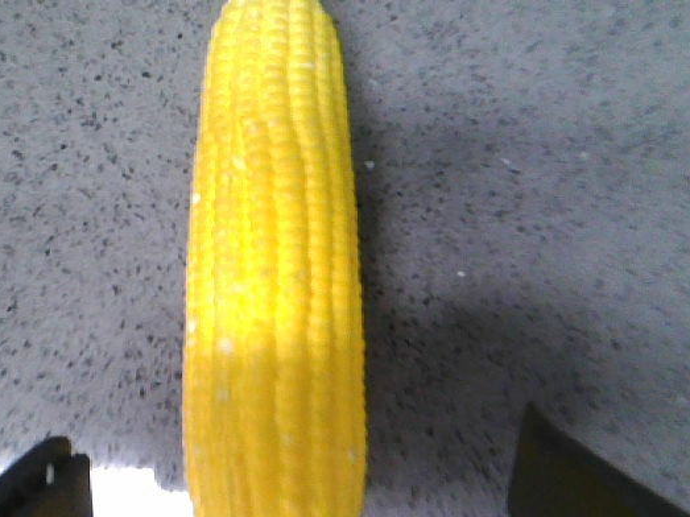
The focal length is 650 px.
Q1. How far forward along the gripper's pointing direction does the corn at (273,422) sit relative to the gripper's fingertips in centimeters?
A1. Roughly 4.6 cm ahead of the tips.

Q2. Where is the corn at (273,422) left-right relative to the gripper fingers, and how far in centimeters?
A2. Something like 0.6 cm to the left.

